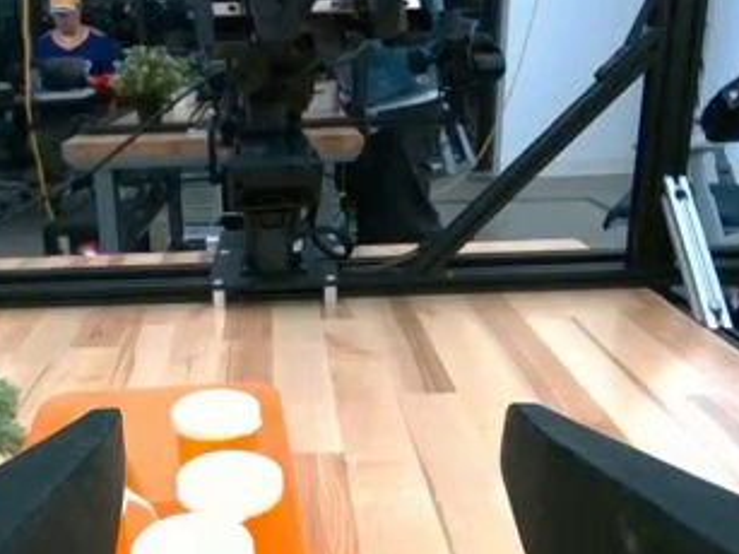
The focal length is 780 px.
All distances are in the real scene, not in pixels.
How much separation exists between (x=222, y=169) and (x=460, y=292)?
10.32 inches

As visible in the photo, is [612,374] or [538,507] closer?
[538,507]

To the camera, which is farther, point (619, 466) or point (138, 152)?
point (138, 152)

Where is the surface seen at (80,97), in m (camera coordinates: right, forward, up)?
(-1.296, 3.376, 0.807)

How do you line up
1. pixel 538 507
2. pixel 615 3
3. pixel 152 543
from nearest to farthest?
pixel 538 507
pixel 152 543
pixel 615 3

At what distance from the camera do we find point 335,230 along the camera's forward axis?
819 mm

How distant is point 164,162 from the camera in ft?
6.065

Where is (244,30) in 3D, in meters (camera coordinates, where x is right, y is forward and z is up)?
(-0.090, 0.550, 0.174)

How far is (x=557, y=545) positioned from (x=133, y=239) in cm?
207.0

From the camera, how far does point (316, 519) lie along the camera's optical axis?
0.422 m

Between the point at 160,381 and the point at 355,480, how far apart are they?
0.659ft

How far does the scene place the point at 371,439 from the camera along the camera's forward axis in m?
0.505

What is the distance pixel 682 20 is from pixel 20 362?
628mm

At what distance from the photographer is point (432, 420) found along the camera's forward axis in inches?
20.99

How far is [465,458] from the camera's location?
486 mm

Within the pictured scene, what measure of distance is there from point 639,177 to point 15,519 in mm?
772

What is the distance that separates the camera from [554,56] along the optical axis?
4.055 m

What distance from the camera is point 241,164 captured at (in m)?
0.706

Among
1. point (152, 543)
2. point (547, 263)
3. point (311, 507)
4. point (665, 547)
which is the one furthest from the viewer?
point (547, 263)

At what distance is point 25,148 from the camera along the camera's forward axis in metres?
3.766

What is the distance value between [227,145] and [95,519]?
25.94 inches

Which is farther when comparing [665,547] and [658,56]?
[658,56]

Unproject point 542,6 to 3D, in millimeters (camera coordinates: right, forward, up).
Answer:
(817, 4000, 1310)
